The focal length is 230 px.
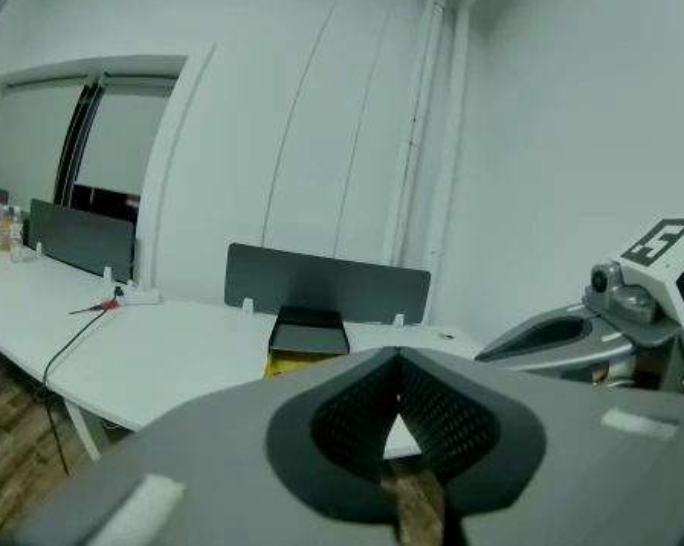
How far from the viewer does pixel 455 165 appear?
96.0cm

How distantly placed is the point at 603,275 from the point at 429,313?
3.182 ft

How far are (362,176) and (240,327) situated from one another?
763mm

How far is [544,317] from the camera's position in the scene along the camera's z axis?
6.01 inches

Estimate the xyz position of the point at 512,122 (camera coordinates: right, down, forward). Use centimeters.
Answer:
(79.8, -71.8, 75.9)

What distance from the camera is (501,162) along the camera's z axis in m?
0.836

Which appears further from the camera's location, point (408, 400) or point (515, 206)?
point (515, 206)

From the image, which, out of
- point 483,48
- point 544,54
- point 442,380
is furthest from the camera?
point 483,48

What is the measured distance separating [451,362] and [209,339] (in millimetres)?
733

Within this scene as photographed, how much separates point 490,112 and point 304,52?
1.035 m

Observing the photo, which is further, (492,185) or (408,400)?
(492,185)

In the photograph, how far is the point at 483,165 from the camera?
95.8 centimetres

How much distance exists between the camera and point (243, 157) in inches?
35.04

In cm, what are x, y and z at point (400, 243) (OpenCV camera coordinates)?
(25.1, -12.6, 96.4)

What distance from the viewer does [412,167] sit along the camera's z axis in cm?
90.7

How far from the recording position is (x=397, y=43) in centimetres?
82.8

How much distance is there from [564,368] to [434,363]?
90 mm

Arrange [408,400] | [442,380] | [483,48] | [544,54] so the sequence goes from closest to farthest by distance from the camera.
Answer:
[442,380] → [408,400] → [544,54] → [483,48]

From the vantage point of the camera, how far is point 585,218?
0.482 metres

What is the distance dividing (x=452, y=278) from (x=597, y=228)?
682 millimetres

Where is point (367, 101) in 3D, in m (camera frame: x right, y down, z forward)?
(0.084, -0.794, 0.890)

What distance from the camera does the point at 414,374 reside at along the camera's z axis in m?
0.097

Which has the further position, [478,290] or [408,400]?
[478,290]
